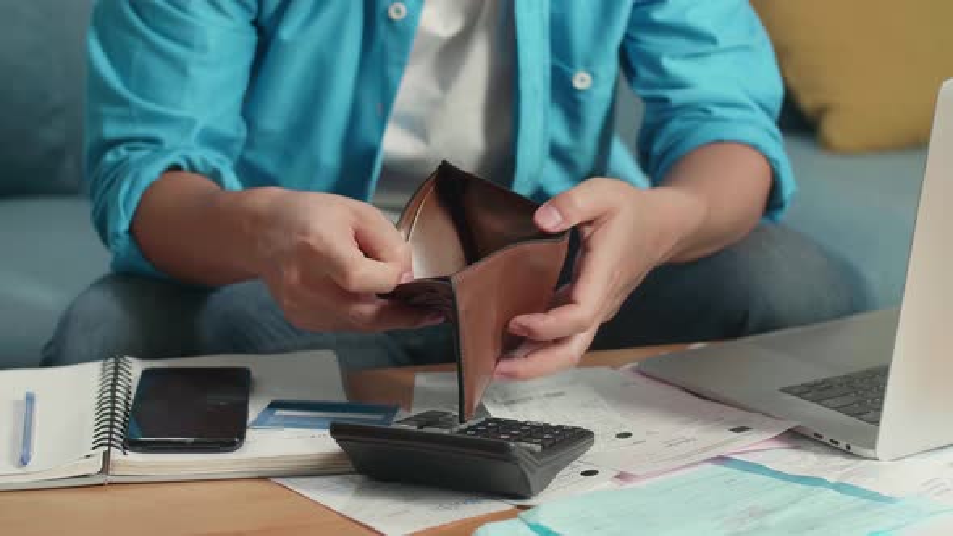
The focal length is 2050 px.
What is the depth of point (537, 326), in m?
1.159
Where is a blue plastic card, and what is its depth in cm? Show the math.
Pixel: (322, 414)
Edges: (256, 417), (396, 412)
Size in pixels = sqrt((396 - 256)**2 + (417 - 412)**2) = 140 px
Actual size ~ 8.3 cm
Depth = focal length * actual size / size in pixels = 2050 * 8.3 / 140 = 121.5 cm
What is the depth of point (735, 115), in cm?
152.0
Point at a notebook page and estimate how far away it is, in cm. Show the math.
Pixel: (257, 441)
Edges: (110, 472), (343, 386)
Size in pixels = sqrt((343 - 110)**2 + (472 - 386)**2) = 248 px
Actual size ~ 14.0 cm
Depth = focal length * actual size / size in pixels = 2050 * 14.0 / 248 = 115.7 cm
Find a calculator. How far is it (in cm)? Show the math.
Pixel: (462, 452)
Edges: (333, 436), (582, 452)
Size in pixels = sqrt((582 - 333)**2 + (452 - 436)**2) = 250 px
Actual size ~ 13.3 cm
Depth = focal length * actual size / size in pixels = 2050 * 13.3 / 250 = 109.1 cm
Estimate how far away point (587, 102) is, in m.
1.539
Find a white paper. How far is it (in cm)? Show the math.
Pixel: (632, 417)
Edges: (486, 391), (790, 427)
Size in pixels = sqrt((790 - 486)**2 + (427 - 391)**2) = 306 px
Actual size ~ 18.2 cm
Depth = focal length * actual size / size in pixels = 2050 * 18.2 / 306 = 121.9 cm
